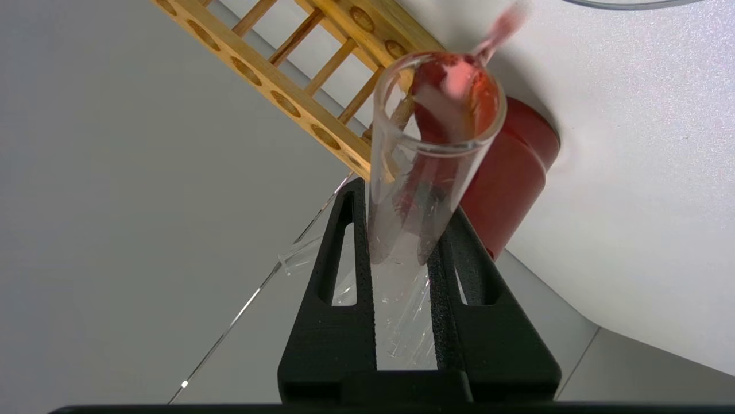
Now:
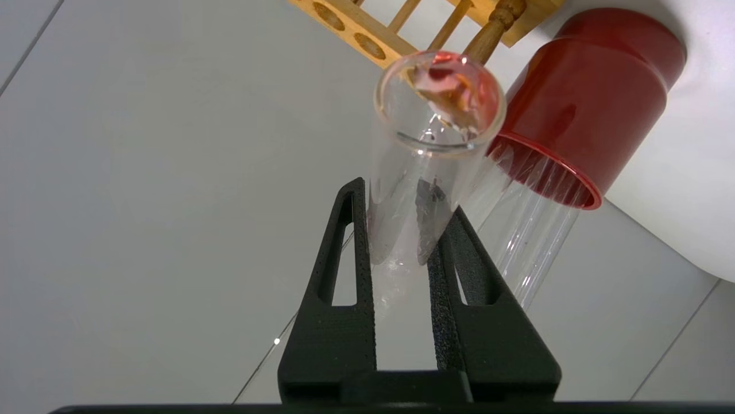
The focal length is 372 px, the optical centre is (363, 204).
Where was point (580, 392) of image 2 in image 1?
out of view
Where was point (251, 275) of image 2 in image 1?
[151, 320]
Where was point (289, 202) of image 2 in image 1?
[201, 242]
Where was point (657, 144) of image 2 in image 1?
[545, 210]
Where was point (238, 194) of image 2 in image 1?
[143, 231]
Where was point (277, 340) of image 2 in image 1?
[174, 394]
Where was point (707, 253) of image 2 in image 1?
[588, 304]
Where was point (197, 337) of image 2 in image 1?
[76, 393]
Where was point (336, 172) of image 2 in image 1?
[254, 213]
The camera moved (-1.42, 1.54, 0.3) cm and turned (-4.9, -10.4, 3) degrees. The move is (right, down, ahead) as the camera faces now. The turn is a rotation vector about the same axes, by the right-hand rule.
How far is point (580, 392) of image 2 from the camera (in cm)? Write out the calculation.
Match in image 1: out of view, so can't triangulate
Estimated depth ≈ 45.9 cm
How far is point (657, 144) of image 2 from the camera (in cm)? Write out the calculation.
Match in image 1: (545, 210)
Lens distortion: small
Without the rotation = (545, 210) rotated by (4.9, 10.4, -3) degrees = (638, 164)
Parallax in y = 164 - 144 = 20 px
Pixels from centre = 164 - 204 = -40 px
Depth = (focal length · move down - pixels from centre · move ahead) / parallax = (372 · 1.54 - (-40) · 0.3) / 20 = (572.88 - (-12)) / 20 = 584.88 / 20 = 29.2 cm
